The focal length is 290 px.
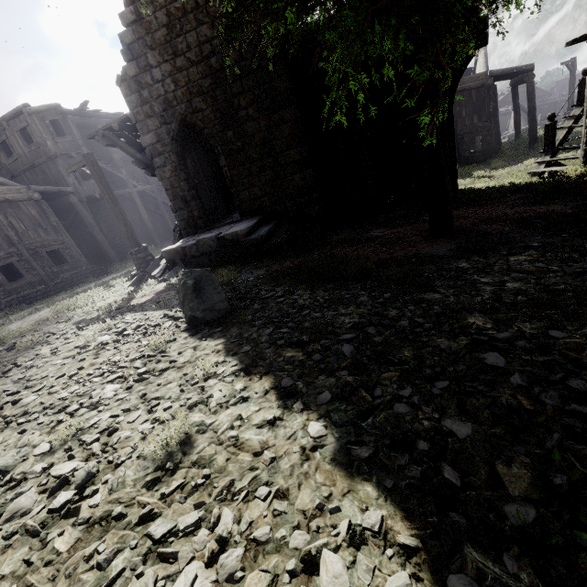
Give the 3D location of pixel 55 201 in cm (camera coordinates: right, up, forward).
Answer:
(-1556, 603, 1919)

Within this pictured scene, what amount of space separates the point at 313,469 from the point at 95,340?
207 inches

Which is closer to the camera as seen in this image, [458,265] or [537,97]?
[458,265]

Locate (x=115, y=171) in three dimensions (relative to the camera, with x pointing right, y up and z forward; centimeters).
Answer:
(-1359, 926, 2236)

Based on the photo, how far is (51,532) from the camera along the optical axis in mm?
2031

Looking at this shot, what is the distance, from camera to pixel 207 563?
1.62 m

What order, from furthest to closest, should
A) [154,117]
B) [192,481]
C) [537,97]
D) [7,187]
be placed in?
[537,97] > [7,187] > [154,117] > [192,481]

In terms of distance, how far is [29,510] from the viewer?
2240 mm

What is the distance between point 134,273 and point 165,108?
623 centimetres

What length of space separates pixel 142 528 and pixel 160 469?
447 millimetres

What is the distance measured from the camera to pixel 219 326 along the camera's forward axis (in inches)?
191

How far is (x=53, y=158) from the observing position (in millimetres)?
18609

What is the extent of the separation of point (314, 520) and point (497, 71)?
26.3m

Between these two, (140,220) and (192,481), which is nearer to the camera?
(192,481)

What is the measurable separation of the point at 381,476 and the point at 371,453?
16 cm

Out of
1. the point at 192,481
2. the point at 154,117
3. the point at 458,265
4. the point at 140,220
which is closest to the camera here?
the point at 192,481

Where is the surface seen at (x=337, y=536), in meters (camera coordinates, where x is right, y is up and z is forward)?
(0.25, -1.36, 1.64)

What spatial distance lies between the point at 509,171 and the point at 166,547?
20035 millimetres

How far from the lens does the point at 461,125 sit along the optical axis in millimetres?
20641

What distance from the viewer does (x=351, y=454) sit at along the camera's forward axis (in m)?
2.06

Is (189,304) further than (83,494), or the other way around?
(189,304)

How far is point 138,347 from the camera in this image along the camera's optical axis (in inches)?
189

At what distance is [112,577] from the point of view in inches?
65.2
